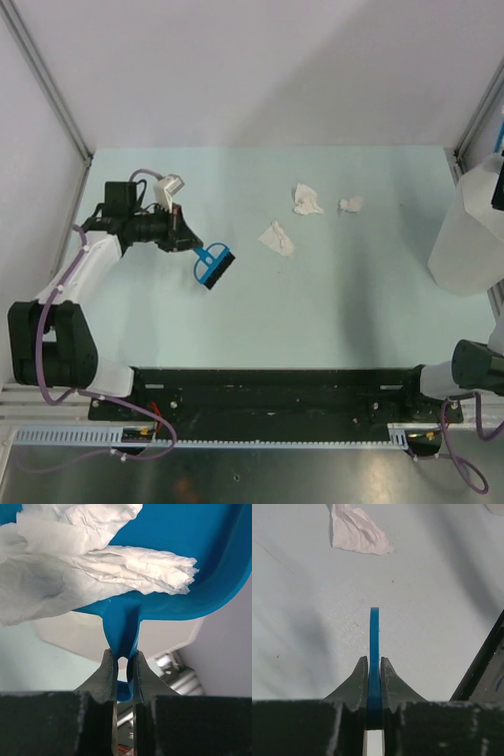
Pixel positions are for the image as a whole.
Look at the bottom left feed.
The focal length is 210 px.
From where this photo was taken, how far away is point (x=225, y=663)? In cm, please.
40.2cm

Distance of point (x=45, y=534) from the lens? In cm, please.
12.3cm

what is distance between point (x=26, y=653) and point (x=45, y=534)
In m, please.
0.407m

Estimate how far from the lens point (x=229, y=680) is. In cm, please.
42.4cm

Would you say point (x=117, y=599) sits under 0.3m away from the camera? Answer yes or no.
yes

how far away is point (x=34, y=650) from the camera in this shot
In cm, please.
47.5cm

